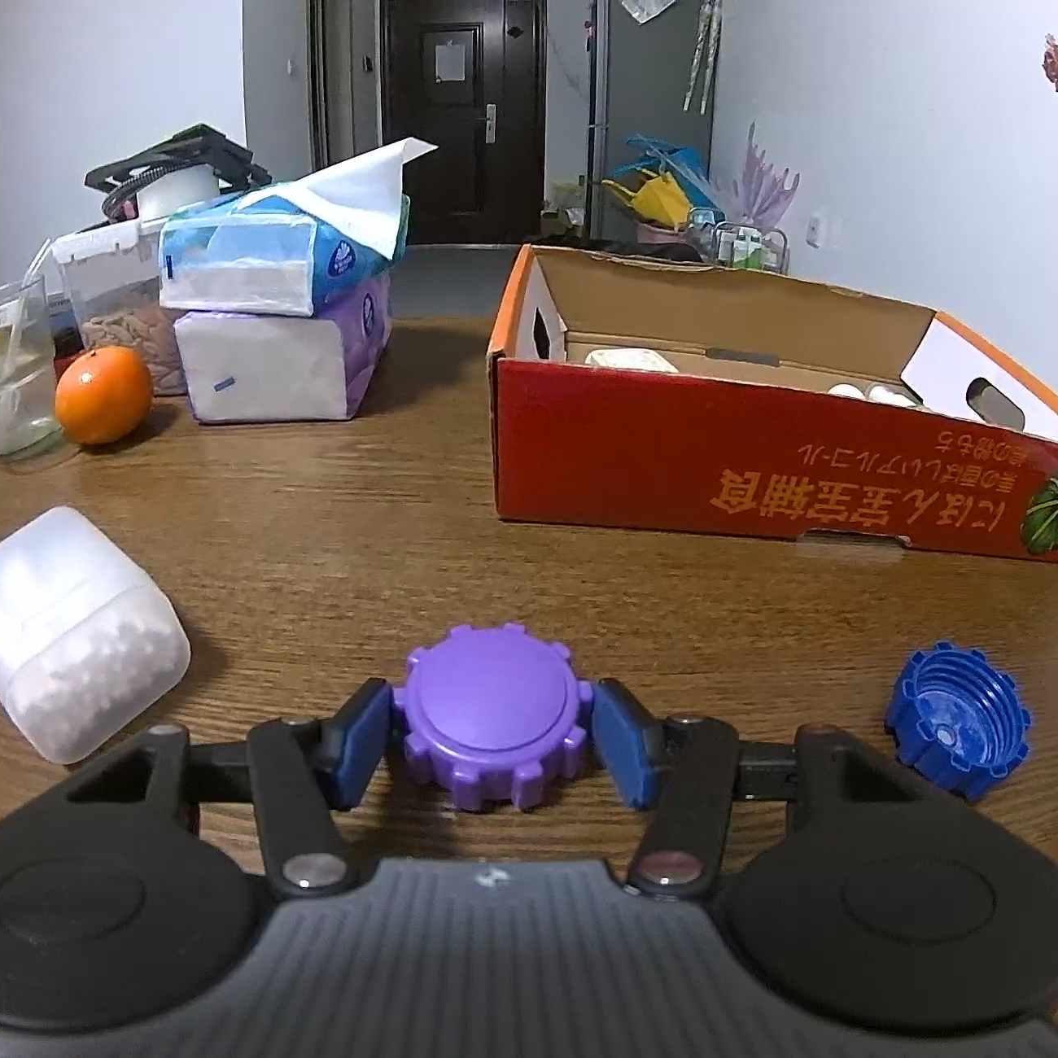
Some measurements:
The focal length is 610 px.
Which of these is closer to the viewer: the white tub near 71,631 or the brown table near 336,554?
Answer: That's the white tub.
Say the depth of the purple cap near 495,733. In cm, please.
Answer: Somewhere near 13.7 cm.
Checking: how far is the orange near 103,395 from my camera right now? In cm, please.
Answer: The orange near 103,395 sits about 29.0 cm away.
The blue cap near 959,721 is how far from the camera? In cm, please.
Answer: Around 15.5 cm.
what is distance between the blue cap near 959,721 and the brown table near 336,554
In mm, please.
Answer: Just about 240 mm.
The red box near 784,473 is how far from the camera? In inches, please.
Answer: It's about 8.6 in away.
